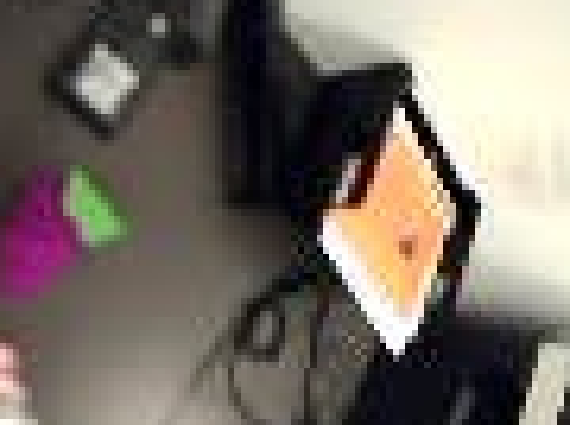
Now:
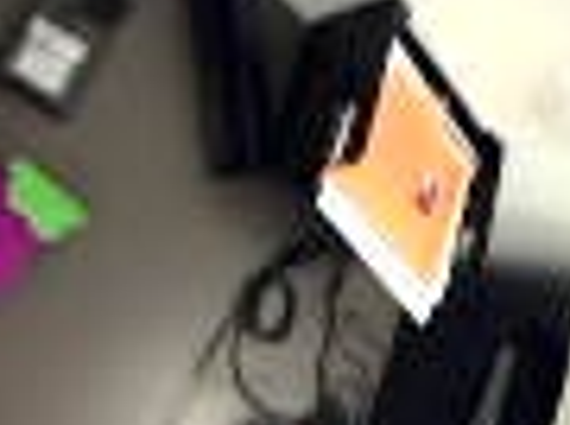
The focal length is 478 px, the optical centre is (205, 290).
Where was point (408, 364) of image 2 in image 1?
[374, 396]
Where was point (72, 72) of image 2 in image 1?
[123, 96]
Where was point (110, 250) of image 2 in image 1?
[130, 261]
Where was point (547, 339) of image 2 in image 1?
[507, 382]
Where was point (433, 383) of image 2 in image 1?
[396, 415]
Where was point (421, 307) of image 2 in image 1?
[397, 341]
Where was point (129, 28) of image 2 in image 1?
[174, 63]
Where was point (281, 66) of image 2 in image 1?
[296, 113]
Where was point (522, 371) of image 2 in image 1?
[480, 410]
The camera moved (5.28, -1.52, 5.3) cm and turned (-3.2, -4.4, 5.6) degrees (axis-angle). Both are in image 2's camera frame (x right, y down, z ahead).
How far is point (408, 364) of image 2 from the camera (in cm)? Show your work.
Same point in image 1: (374, 396)
Lens distortion: too large to triangulate
Estimated depth ~ 106.7 cm
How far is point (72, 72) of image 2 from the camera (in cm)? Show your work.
Same point in image 1: (123, 96)
Lens distortion: too large to triangulate
Estimated depth ~ 40.7 cm
